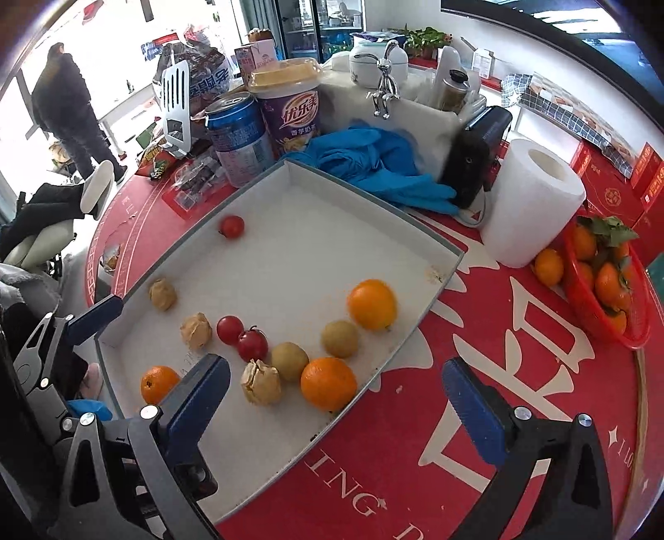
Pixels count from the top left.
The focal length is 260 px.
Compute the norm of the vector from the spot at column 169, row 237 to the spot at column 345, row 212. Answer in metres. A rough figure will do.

Just about 0.21 m.

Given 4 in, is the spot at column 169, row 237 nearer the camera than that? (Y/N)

N

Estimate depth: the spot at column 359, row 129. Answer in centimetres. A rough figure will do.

Depth: 22 cm.

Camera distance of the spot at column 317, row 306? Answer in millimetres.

About 197 mm from the camera.

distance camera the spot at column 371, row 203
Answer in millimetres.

Its depth is about 211 mm.

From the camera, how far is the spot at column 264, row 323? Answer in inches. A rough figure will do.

It's 8 in away.

